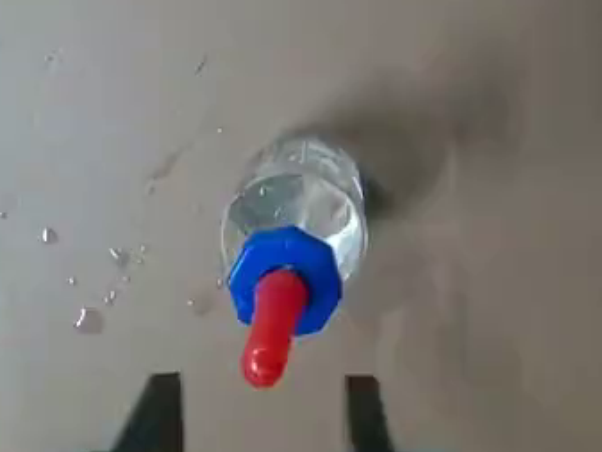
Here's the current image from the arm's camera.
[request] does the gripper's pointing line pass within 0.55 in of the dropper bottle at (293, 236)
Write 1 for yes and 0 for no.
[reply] 0
